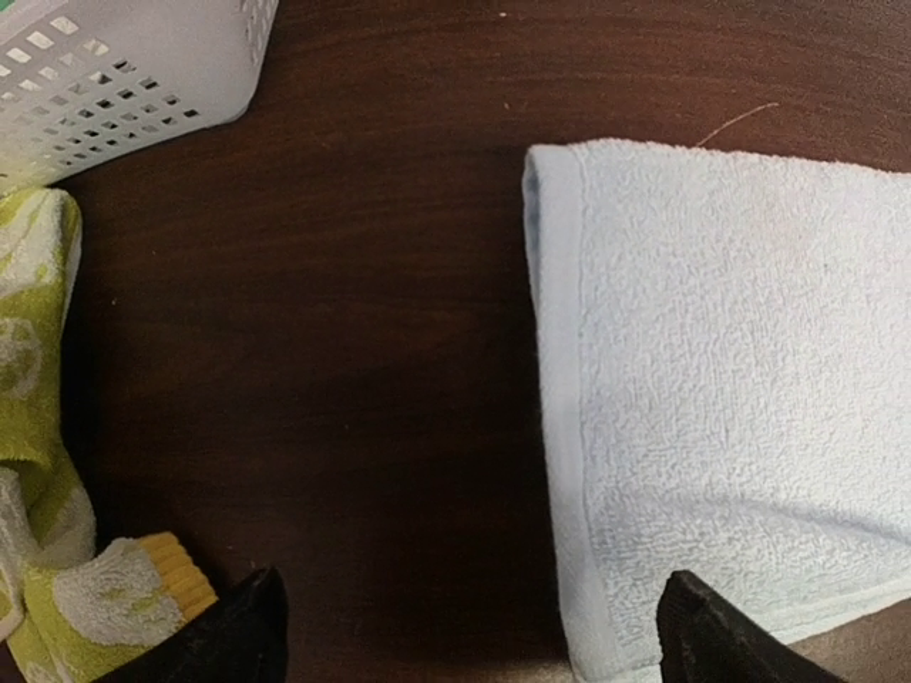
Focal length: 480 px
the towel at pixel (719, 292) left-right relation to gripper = Right.
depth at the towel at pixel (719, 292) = 5 inches.
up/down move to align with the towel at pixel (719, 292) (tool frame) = Up: 2 inches.
